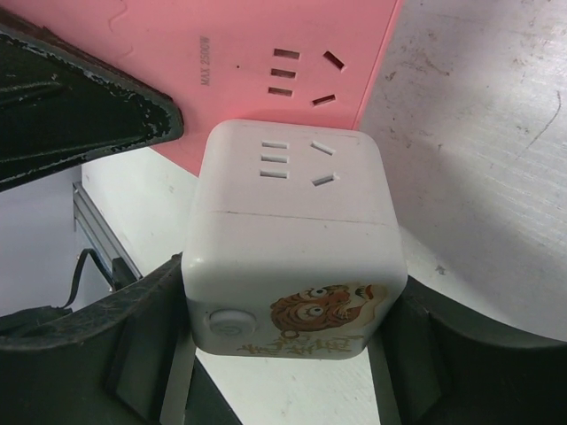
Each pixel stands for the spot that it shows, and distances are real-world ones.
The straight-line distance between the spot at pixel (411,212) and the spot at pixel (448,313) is 90 millimetres.
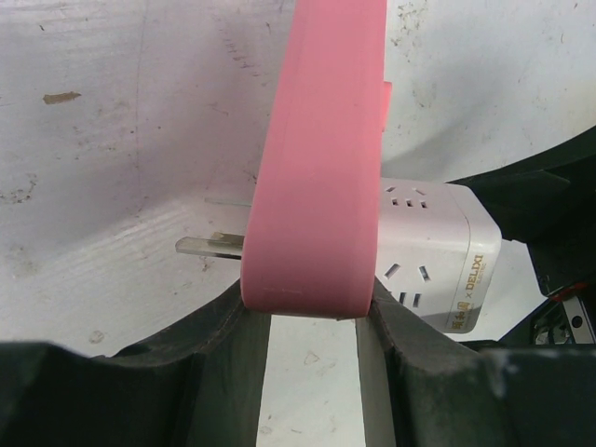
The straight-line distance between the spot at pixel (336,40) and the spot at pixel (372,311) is 82 millimetres.
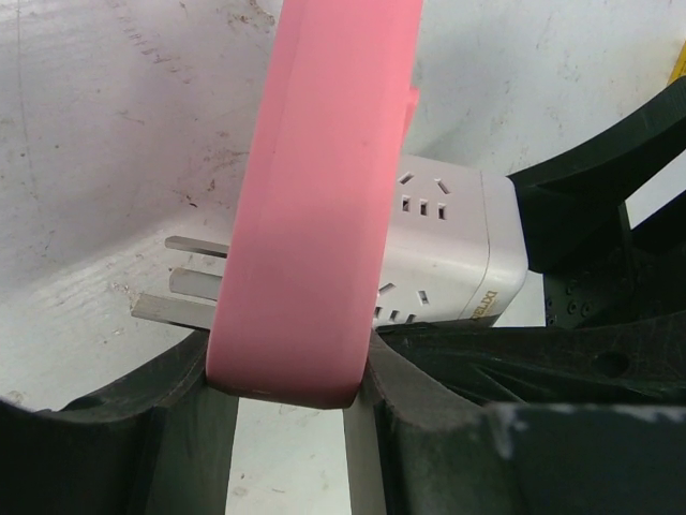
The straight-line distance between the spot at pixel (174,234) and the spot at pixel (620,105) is 374 millimetres.
